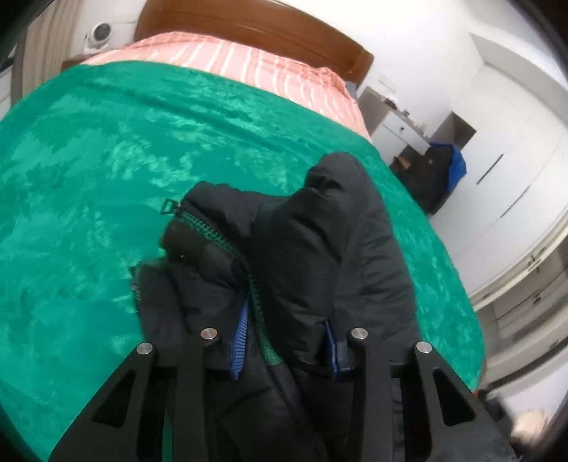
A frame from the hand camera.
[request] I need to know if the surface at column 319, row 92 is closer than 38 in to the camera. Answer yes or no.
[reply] No.
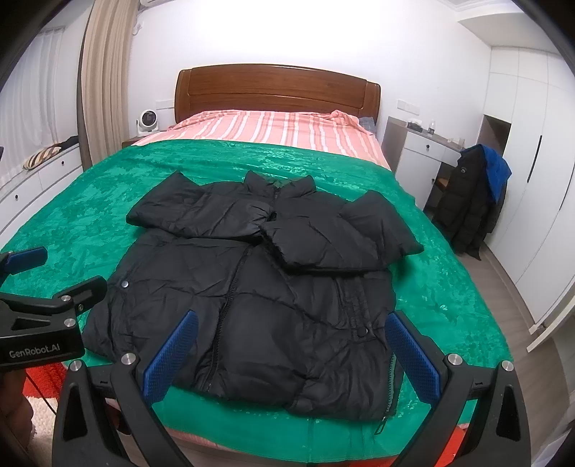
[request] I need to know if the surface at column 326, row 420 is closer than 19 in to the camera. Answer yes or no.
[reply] Yes.
